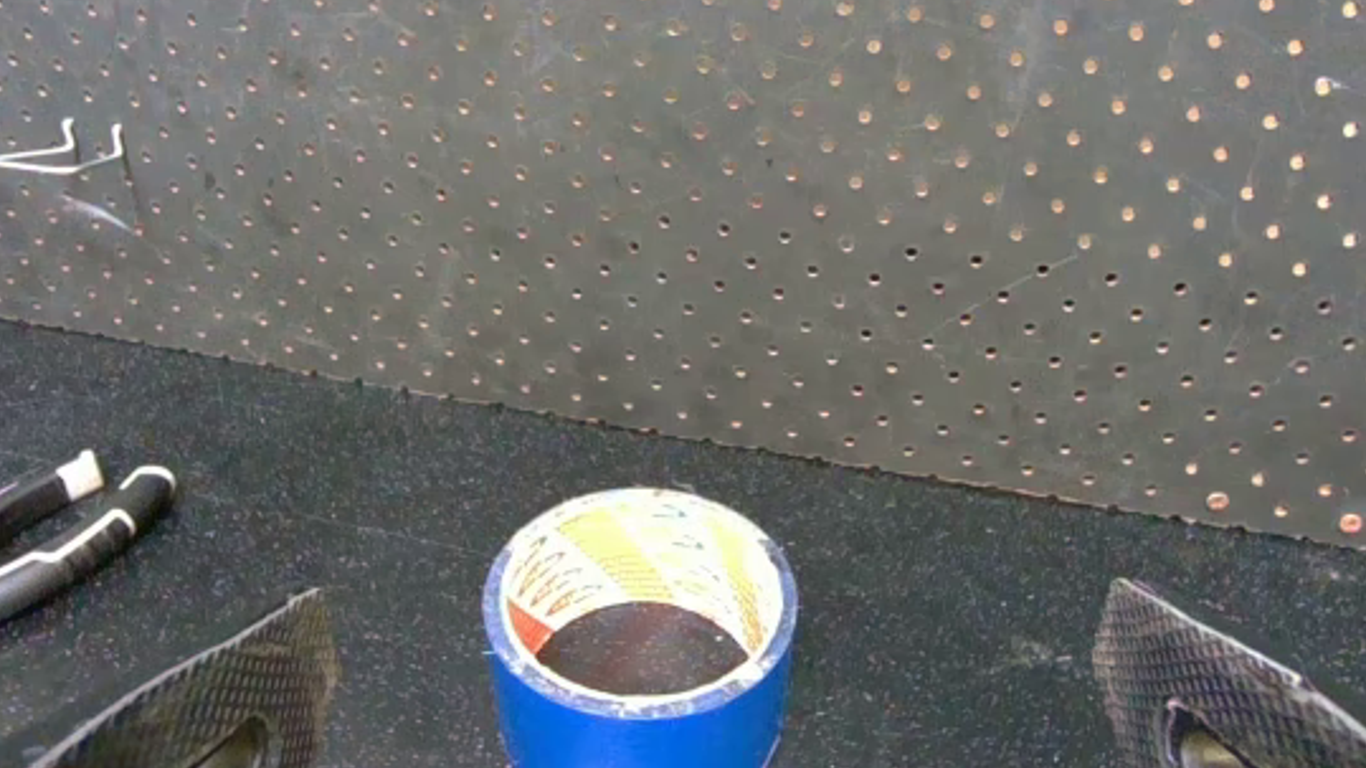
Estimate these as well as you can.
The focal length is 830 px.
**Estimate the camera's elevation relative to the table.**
The camera is at 23.6 centimetres.

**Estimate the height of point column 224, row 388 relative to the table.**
It's 0.0 centimetres up.

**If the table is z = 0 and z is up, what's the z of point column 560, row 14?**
Its height is 18.2 centimetres.

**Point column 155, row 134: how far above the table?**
It's 11.4 centimetres up.

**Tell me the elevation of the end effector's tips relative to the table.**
I'd estimate 16.0 centimetres.

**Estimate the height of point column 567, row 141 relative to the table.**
It's 13.3 centimetres up.

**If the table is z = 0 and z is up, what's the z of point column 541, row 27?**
It's 17.7 centimetres up.

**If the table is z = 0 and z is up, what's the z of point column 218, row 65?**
Its height is 15.0 centimetres.

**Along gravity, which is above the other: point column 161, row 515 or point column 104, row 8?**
It's point column 104, row 8.

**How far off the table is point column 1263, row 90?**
Its height is 17.7 centimetres.

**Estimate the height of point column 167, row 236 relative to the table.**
Its height is 6.3 centimetres.

